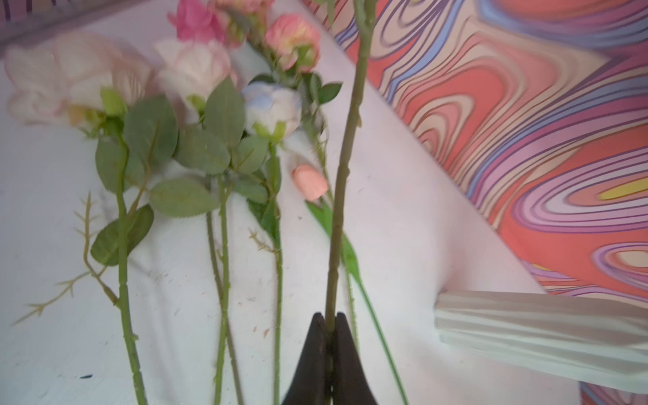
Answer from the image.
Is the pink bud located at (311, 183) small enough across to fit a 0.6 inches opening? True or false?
False
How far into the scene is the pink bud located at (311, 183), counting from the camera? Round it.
11 inches
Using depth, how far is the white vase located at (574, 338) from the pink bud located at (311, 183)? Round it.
12 inches
